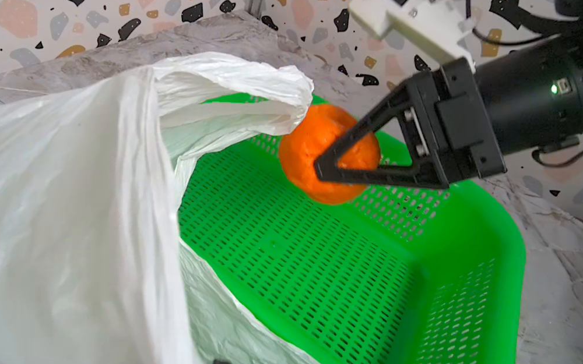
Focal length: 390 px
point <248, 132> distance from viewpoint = 9.2 inches
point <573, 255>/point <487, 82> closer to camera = point <487, 82>
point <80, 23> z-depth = 21.4 inches
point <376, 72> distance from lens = 30.3 inches
